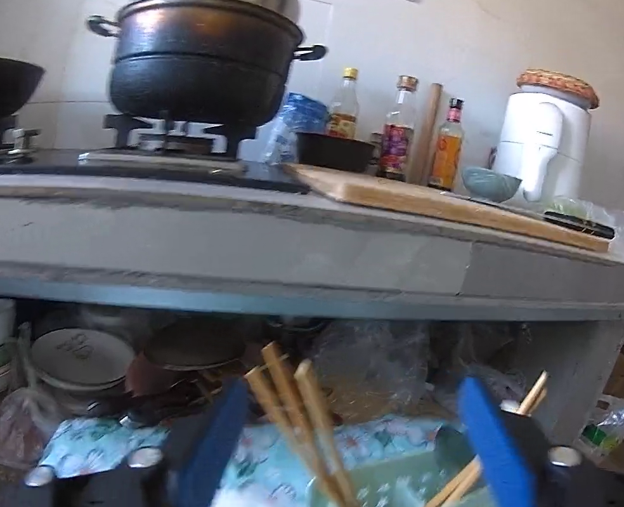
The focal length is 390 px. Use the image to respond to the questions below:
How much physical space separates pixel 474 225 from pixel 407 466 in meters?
0.262

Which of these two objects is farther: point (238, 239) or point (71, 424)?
point (71, 424)

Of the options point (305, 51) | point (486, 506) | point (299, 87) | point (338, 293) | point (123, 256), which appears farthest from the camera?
point (299, 87)

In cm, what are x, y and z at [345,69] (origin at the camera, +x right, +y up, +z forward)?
(6.4, 40.5, 78.7)

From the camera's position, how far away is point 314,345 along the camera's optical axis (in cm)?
62.9

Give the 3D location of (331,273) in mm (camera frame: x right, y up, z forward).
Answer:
(17, -17, 335)

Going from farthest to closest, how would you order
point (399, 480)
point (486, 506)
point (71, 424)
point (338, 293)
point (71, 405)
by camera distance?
point (71, 405), point (71, 424), point (338, 293), point (399, 480), point (486, 506)

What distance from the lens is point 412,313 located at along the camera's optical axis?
41.6cm

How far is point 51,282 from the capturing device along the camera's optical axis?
1.051 feet

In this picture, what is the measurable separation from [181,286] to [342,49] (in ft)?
2.404

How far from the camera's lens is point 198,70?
0.421 m

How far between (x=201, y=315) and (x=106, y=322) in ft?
0.676

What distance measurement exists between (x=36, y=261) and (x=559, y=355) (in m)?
0.797

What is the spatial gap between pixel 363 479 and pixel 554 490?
21.0 cm

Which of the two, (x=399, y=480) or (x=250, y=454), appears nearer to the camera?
(x=399, y=480)

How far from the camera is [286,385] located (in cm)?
21.2

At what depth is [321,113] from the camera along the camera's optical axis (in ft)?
2.618

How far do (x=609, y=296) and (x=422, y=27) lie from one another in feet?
2.497

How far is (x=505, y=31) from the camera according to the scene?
87.9 centimetres

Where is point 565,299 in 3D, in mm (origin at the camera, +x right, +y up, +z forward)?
(321, -54, 417)

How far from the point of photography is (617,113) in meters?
1.045

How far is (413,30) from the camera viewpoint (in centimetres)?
83.5

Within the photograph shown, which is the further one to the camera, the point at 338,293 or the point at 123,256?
the point at 338,293
